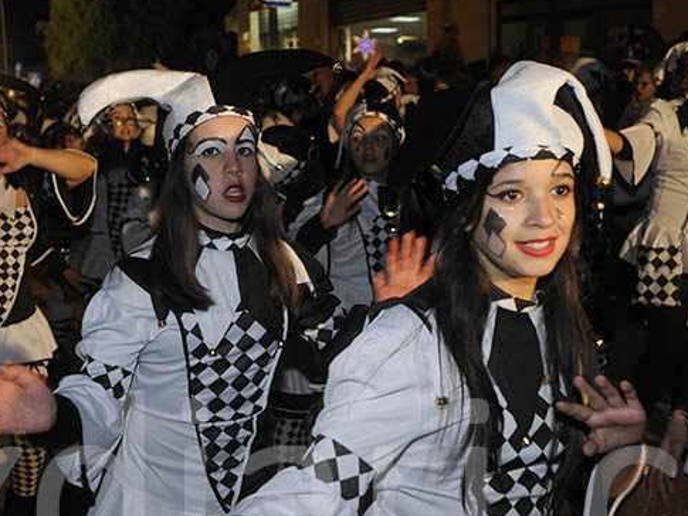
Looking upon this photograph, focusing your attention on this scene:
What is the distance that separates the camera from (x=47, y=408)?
2.71 m

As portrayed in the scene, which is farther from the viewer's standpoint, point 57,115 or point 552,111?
point 57,115

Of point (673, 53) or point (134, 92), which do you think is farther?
point (673, 53)

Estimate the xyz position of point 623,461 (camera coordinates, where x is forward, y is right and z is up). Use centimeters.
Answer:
(266, 76, -55)

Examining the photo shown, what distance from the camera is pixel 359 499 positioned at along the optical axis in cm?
210

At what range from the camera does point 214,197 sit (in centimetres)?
339

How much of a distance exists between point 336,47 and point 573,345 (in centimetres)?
2457

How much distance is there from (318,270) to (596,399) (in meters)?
1.56

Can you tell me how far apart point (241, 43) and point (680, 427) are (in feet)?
98.2

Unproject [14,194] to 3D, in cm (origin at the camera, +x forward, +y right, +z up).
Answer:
(541, -186, 36)

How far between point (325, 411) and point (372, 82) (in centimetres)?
487

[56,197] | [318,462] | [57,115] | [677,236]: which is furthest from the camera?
[57,115]

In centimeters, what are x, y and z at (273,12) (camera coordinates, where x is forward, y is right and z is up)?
(1579, -116, 403)

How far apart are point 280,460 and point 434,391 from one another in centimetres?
159

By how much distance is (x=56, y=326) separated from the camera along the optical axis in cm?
882

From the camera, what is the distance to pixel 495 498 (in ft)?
7.57

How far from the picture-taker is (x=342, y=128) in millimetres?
6826

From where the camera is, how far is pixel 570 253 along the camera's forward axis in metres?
2.56

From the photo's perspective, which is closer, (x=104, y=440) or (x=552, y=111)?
(x=552, y=111)

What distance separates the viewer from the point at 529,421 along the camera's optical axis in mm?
2353

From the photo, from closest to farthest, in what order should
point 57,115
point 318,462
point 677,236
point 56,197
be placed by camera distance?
point 318,462 < point 56,197 < point 677,236 < point 57,115

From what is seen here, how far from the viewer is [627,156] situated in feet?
21.6

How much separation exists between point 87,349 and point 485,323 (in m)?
1.35
